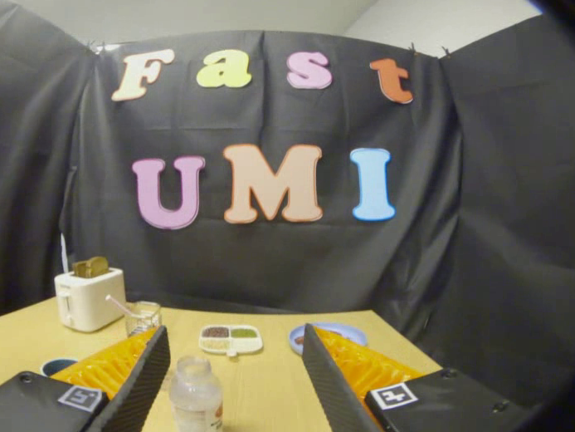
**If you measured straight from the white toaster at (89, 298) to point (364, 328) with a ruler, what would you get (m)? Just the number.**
0.751

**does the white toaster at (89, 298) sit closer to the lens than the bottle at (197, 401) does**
no

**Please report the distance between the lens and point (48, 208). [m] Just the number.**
0.824

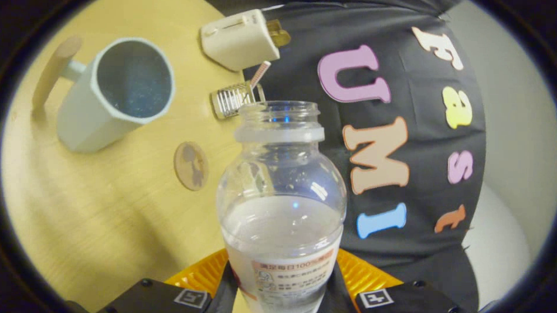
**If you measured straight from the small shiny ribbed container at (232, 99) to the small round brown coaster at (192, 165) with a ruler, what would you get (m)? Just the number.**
0.193

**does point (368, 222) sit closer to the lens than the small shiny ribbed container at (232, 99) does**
no

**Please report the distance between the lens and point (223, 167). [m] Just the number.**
0.381

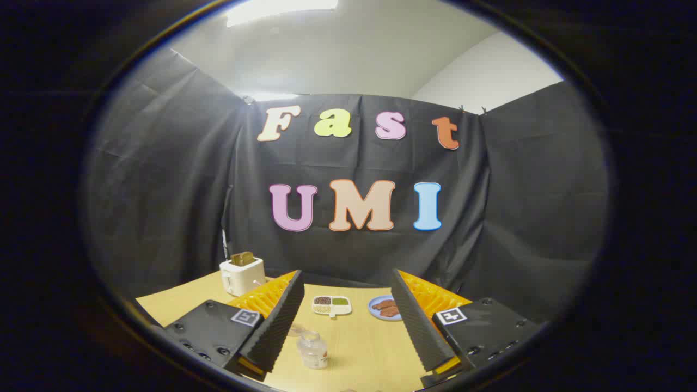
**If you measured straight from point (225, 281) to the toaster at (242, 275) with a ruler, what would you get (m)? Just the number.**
0.105

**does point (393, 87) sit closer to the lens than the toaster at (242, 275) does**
no

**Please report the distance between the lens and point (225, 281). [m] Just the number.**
0.535

